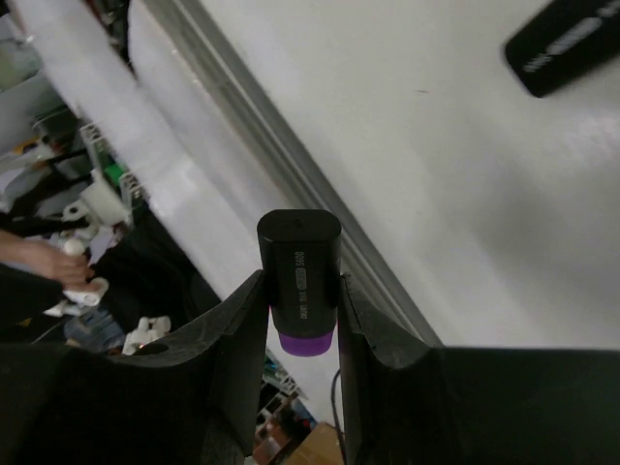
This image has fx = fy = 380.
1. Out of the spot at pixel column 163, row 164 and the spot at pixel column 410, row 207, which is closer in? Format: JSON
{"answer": "spot at pixel column 410, row 207"}
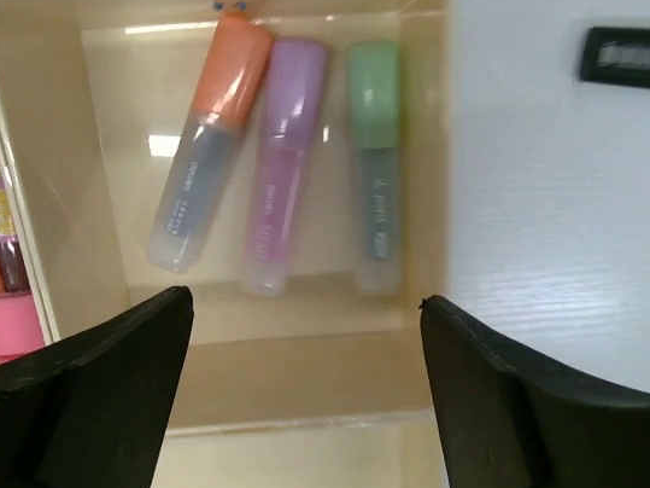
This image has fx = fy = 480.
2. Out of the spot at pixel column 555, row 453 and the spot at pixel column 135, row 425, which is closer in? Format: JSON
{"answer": "spot at pixel column 555, row 453"}
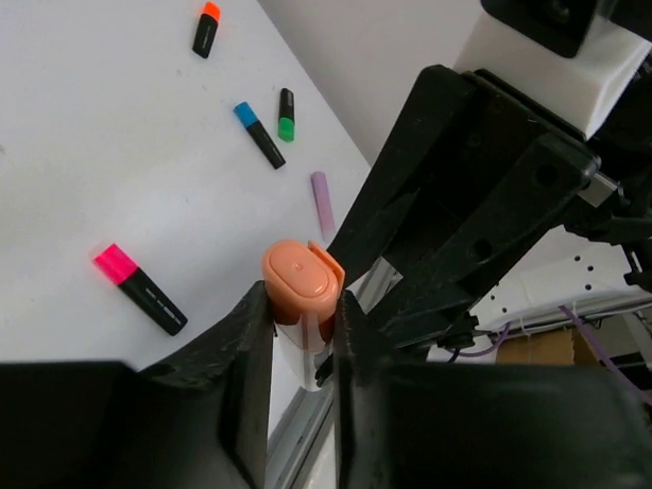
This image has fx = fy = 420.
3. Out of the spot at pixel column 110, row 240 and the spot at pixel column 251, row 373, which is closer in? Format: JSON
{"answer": "spot at pixel column 251, row 373"}
